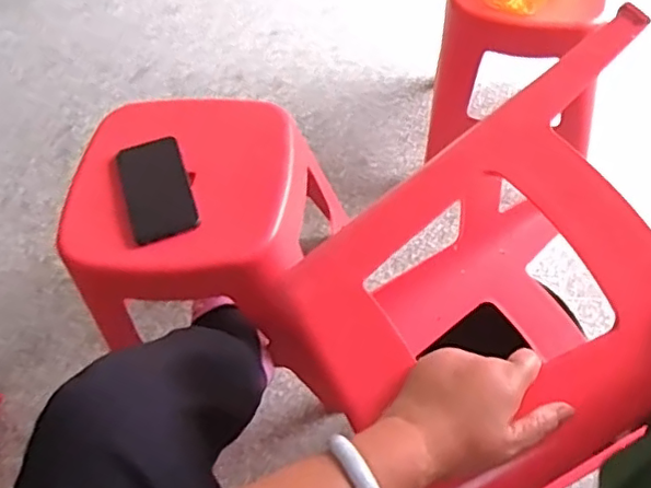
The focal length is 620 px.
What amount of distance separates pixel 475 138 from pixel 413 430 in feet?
0.92

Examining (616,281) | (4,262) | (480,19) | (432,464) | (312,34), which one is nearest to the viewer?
(432,464)

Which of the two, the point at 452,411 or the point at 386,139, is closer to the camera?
the point at 452,411

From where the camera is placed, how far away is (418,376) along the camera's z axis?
1.594 feet

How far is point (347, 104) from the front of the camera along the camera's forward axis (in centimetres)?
154.3

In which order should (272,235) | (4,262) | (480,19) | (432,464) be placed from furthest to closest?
(4,262), (480,19), (272,235), (432,464)

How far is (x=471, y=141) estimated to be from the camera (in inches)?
23.15

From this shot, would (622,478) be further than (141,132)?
No

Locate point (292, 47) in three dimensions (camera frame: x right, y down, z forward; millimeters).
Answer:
(-81, -520, 1661)

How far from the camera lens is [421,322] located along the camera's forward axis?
83.2 cm

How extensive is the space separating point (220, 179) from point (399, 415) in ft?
1.65

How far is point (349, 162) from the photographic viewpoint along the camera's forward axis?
4.696 feet

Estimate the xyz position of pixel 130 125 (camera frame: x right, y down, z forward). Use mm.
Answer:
(-262, -170, 938)

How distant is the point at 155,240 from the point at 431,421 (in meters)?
0.50

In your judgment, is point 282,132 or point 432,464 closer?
point 432,464

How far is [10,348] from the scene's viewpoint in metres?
1.32

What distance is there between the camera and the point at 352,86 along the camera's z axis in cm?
156.0

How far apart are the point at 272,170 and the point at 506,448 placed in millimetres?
533

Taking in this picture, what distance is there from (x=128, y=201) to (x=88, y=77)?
906 millimetres

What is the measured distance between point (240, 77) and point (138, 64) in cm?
30.1

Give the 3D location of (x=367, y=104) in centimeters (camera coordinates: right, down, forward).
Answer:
(10.5, -34.7, 153.6)

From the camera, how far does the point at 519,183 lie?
55.9 cm

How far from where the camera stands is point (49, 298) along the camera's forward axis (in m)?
1.38
